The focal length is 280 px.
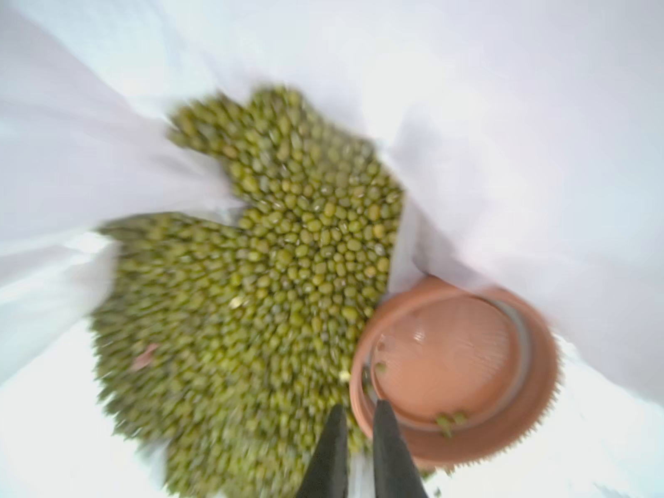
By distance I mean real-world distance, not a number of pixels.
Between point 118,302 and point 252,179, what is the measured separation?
83 mm

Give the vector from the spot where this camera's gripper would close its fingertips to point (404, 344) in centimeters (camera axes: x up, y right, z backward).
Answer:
(0.9, 3.0, -4.5)

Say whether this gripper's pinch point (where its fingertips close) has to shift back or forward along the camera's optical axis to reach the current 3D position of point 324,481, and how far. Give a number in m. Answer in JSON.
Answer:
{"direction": "back", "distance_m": 0.036}

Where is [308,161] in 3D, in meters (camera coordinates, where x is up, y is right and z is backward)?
(0.035, -0.010, -0.122)

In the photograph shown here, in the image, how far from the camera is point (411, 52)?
0.125 metres

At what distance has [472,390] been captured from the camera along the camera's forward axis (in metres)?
0.144

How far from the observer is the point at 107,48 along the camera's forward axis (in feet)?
0.394

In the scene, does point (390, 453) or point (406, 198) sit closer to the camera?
point (390, 453)

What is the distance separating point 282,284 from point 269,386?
0.156 feet

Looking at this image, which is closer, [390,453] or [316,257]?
[390,453]

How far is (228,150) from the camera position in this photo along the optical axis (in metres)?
0.119

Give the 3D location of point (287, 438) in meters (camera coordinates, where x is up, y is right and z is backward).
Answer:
(-0.084, -0.021, -0.130)

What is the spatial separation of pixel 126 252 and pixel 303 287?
81 millimetres

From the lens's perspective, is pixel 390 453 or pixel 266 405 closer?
pixel 390 453

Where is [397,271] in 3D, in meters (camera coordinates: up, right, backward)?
(-0.010, 0.031, -0.129)

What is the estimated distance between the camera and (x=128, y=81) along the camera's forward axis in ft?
0.404

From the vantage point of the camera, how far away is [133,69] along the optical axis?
0.400ft

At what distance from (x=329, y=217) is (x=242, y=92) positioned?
0.061 meters

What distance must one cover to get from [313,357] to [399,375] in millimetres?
46

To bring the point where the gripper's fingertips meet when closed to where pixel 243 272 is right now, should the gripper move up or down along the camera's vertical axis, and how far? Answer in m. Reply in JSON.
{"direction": "up", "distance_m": 0.044}

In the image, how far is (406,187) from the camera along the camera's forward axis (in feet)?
0.427

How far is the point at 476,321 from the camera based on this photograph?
0.455 ft

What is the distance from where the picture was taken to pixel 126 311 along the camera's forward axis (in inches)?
5.10

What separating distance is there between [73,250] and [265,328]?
0.092 metres

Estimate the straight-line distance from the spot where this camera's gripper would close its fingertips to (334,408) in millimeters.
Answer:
9
